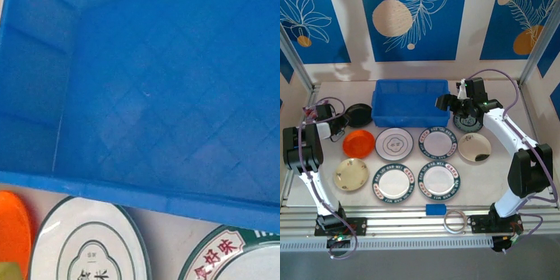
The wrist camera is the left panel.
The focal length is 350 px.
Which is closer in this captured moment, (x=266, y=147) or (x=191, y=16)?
(x=266, y=147)

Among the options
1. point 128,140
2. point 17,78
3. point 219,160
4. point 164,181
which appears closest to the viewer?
point 219,160

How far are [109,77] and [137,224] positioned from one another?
6.61 inches

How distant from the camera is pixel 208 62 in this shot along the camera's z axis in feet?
1.060

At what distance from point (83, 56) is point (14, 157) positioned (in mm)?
147

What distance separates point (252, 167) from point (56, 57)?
0.278 meters

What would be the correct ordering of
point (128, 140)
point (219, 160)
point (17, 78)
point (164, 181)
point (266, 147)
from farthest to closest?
point (17, 78)
point (128, 140)
point (164, 181)
point (219, 160)
point (266, 147)

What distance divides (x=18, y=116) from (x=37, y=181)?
0.429 ft

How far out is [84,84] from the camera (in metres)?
0.428

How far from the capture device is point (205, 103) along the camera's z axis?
0.317 meters

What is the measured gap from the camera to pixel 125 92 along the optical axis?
383 mm

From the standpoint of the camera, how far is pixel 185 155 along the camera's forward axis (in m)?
0.321

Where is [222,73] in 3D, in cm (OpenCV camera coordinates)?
(7.4, -5.8, 31.2)

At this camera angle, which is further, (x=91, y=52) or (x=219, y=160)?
(x=91, y=52)

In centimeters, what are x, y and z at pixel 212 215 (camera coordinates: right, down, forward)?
(4.0, 4.2, 19.3)

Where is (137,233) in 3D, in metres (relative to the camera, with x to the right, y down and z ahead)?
(-0.002, 0.085, 0.322)

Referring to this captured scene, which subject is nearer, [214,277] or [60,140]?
[214,277]

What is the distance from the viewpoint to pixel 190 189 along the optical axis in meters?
0.311

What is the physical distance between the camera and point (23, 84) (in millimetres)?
409

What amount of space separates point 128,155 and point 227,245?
140mm

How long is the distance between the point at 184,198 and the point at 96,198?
75mm

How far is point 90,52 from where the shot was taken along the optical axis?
1.418ft

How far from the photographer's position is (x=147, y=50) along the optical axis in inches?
14.75
